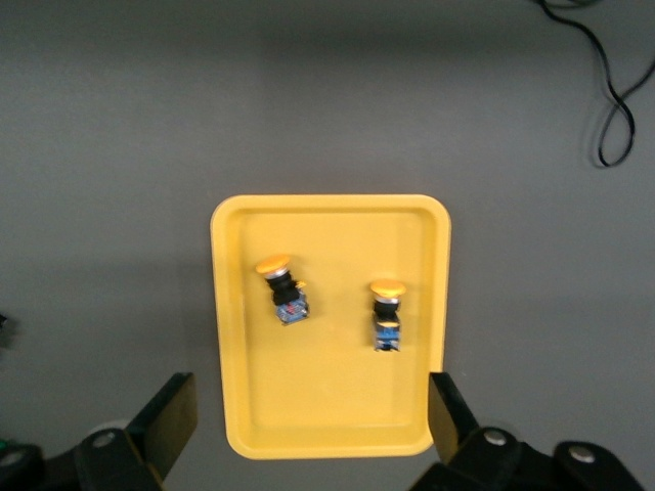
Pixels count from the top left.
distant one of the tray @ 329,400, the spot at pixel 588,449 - The tray @ 329,400.
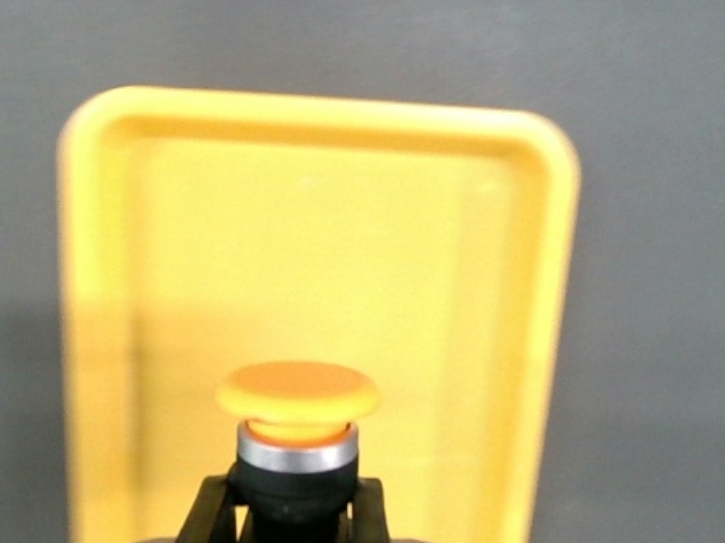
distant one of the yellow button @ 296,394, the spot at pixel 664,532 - The spot at pixel 664,532.
